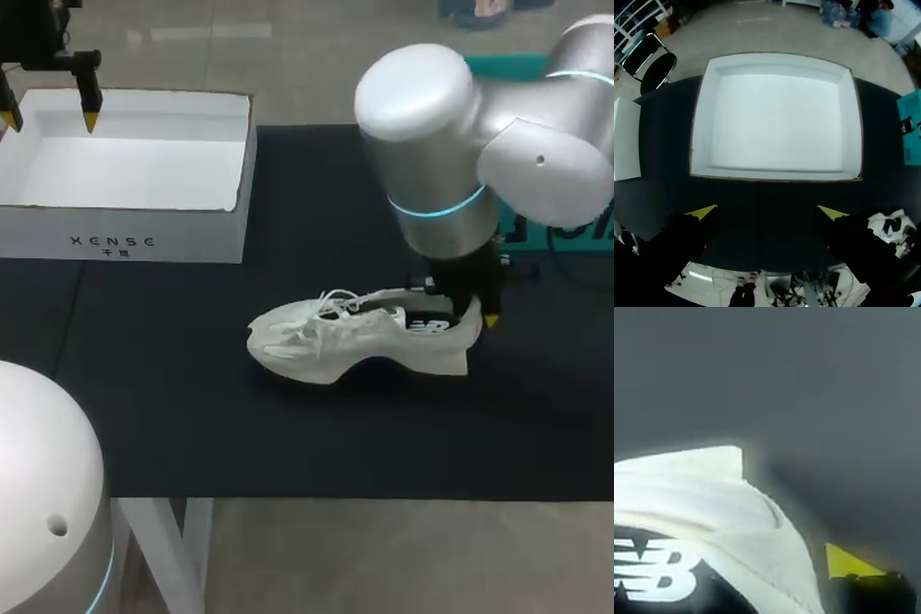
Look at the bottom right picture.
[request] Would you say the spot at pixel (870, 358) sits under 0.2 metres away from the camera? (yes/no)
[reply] No
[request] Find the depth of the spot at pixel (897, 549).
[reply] 0.236 metres
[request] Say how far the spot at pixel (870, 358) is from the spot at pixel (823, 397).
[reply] 0.064 metres
